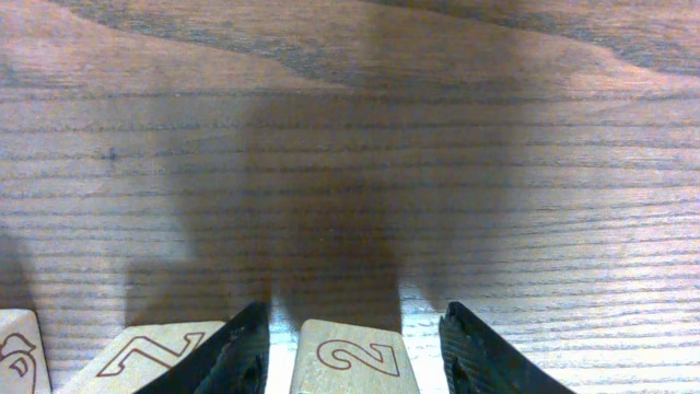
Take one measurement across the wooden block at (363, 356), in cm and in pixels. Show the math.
Real size: about 2.8 cm
Opposite edges: (296, 356), (407, 356)
Size in the image = 407 - 296 = 111 px
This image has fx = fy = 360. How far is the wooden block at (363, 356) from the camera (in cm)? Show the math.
Distance = focal length * real size / size in the image = 360 * 2.8 / 111 = 9.1 cm
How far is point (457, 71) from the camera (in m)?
0.091
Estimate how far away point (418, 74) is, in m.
0.090
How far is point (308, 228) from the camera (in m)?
0.096
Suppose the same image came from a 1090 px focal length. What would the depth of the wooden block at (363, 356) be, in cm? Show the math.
Distance = focal length * real size / size in the image = 1090 * 2.8 / 111 = 27.5 cm
